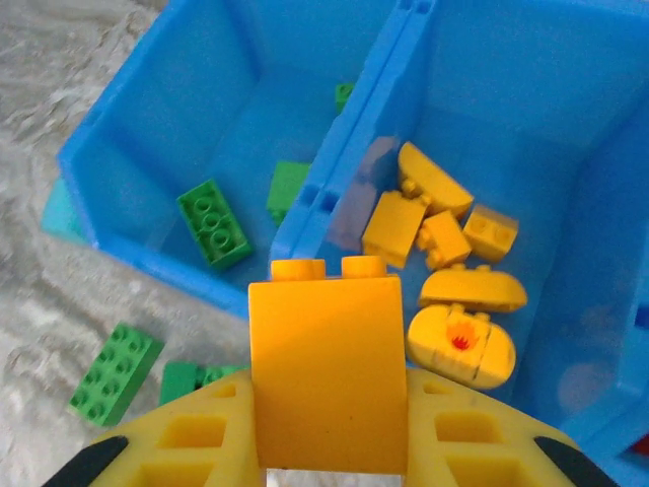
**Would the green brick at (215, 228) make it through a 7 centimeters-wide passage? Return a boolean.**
true

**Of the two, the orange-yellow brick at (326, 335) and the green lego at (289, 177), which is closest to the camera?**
the orange-yellow brick

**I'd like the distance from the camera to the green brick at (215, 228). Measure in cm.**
approx. 29.2 centimeters

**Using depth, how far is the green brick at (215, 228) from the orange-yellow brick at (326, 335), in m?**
approx. 0.231 meters

